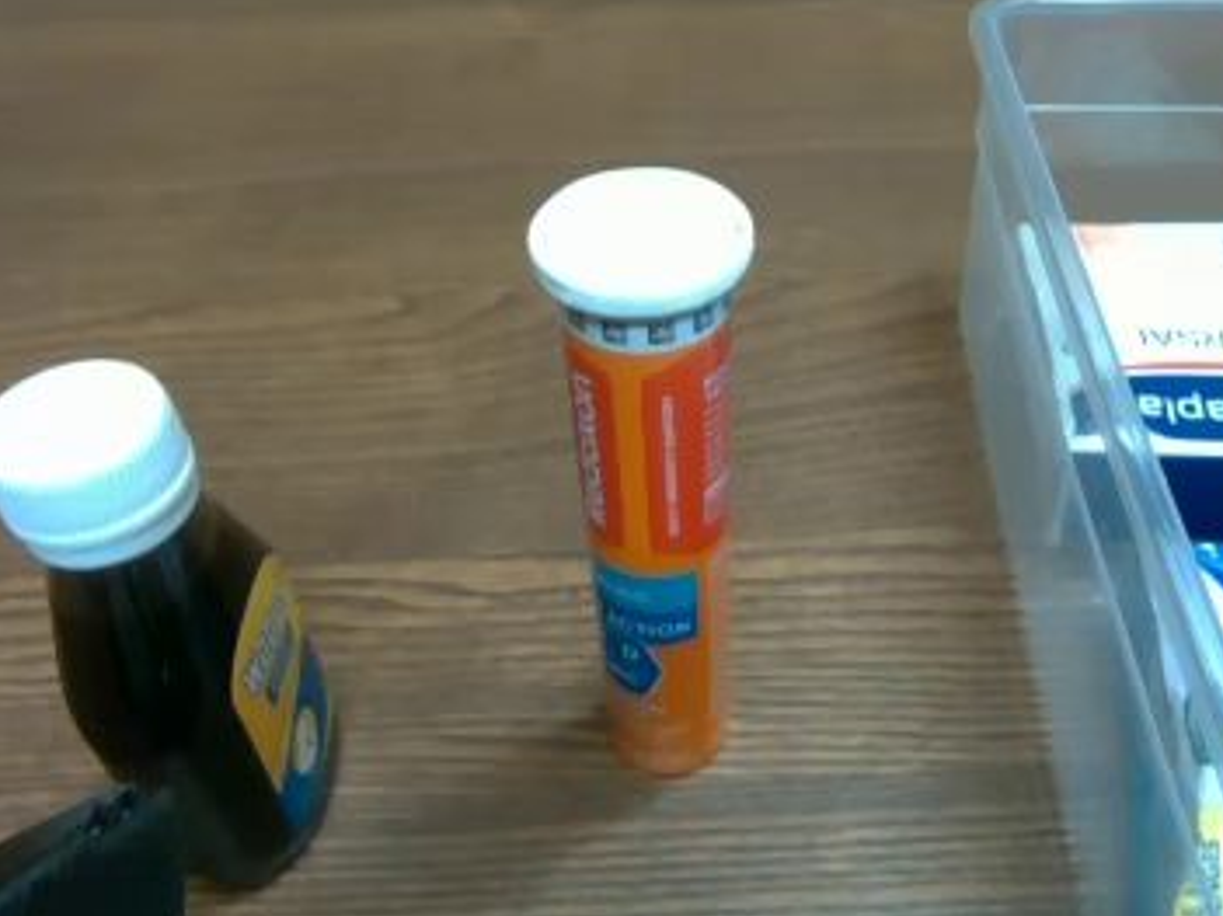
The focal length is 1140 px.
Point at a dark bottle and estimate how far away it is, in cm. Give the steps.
Pixel: (196, 680)
Opposite edges: (60, 664), (287, 575)
Span in the image = √((287 − 60)² + (664 − 575)²) = 244 px
Real span ≈ 4.3 cm
Depth = focal length × real span / span in the image = 1140 × 4.3 / 244 = 20.1 cm
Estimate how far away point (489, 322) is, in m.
0.377
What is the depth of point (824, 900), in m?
0.235
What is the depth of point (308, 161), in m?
0.453
